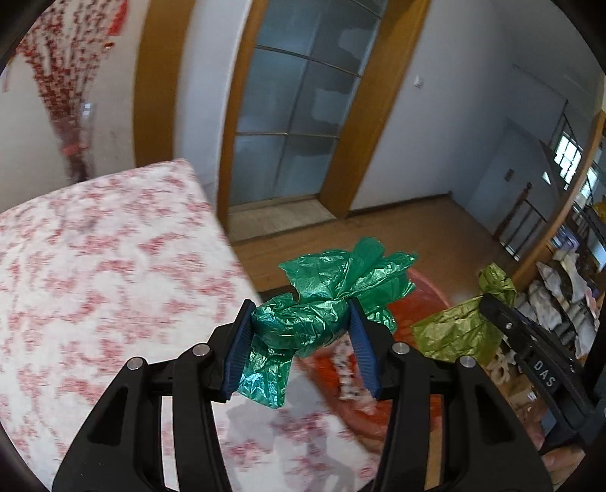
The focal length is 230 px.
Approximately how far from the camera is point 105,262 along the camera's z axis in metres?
0.214

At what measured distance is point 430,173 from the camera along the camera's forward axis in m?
2.277

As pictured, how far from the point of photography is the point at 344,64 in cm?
114.6

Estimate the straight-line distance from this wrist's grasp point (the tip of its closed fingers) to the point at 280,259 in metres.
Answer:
1.242

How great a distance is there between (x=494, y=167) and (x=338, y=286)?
5239mm

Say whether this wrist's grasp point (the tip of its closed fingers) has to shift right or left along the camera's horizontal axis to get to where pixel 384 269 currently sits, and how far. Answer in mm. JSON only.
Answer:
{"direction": "right", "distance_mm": 49}

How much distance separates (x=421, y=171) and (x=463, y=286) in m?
1.218

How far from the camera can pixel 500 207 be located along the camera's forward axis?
3261 mm

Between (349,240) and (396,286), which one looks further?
(349,240)

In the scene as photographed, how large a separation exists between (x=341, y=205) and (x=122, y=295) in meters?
1.685

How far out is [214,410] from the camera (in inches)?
5.97

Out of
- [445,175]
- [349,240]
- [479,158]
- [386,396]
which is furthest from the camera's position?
[479,158]

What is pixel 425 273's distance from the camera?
1.643 m

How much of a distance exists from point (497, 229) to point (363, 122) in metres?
3.219

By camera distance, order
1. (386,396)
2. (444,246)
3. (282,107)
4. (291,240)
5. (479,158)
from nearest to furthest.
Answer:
(386,396) < (282,107) < (291,240) < (444,246) < (479,158)

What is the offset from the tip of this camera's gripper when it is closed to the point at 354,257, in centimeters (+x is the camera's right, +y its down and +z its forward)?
(3.1, -2.8, 0.6)

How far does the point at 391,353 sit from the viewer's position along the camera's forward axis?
7.0cm

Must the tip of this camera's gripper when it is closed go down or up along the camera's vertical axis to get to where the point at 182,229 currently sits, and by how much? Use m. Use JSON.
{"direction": "up", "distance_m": 0.058}

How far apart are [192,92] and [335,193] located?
4.330ft

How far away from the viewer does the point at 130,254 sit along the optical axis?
0.780 feet

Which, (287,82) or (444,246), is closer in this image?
(287,82)

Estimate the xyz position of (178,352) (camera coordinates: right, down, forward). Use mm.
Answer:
(-115, 99, 180)

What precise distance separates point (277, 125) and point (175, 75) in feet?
2.614

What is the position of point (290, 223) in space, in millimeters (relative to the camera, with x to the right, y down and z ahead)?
(-79, -160, 1628)

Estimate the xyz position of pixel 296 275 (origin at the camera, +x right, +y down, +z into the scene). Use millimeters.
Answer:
(-3, 16, 130)

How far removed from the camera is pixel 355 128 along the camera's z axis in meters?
1.439

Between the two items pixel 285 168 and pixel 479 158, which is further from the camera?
pixel 479 158
